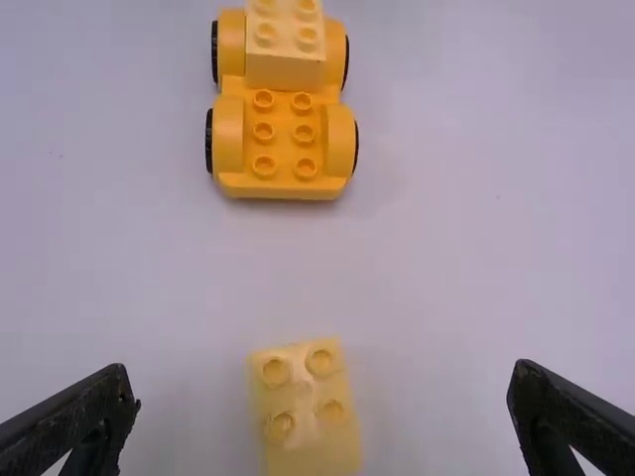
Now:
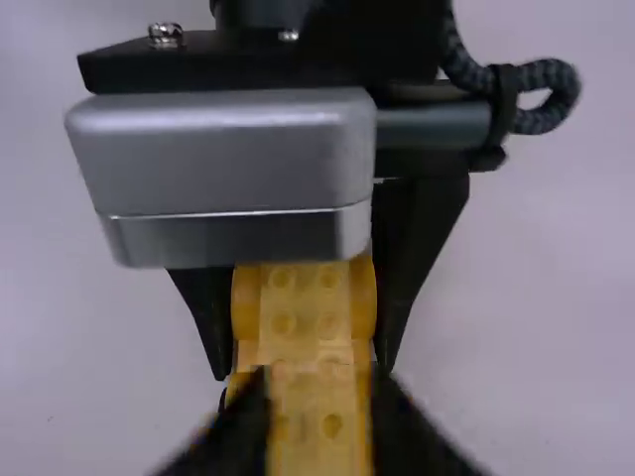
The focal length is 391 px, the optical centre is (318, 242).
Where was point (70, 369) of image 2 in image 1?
[67, 120]
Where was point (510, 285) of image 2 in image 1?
[464, 91]
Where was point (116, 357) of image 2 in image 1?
[113, 114]
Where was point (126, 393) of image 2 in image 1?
[124, 141]
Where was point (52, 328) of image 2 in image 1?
[45, 86]
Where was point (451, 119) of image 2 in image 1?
moved
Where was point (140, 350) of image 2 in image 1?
[136, 110]
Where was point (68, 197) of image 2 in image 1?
out of view
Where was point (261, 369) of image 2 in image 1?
on the gripper
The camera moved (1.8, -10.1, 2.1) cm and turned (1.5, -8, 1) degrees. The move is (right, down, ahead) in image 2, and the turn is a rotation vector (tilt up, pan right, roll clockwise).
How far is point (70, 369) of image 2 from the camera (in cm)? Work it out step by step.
Match in image 1: (67, 120)
Lens distortion: small
With the camera's turn undone = (67, 120) rotated by (-1.5, 8, -1) degrees = (138, 143)
Parallax in y = 143 − 369 = -226 px
Pixels from centre = 143 − 242 = -99 px
Depth = (focal length × move down − pixels from centre × move ahead) / parallax = (391 × (-10.1) − (-99) × 2.1) / (-226) = (-3949.1 − (-207.9)) / (-226) = -3741.2 / (-226) = 16.6 cm
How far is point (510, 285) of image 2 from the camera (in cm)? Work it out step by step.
Match in image 1: (464, 91)
Lens distortion: small
With the camera's turn undone = (464, 91) rotated by (-1.5, 8, -1) degrees = (525, 90)
Parallax in y = 90 − 285 = -195 px
Pixels from centre = 90 − 242 = -152 px
Depth = (focal length × move down − pixels from centre × move ahead) / parallax = (391 × (-10.1) − (-152) × 2.1) / (-195) = (-3949.1 − (-319.2)) / (-195) = -3629.9 / (-195) = 18.6 cm
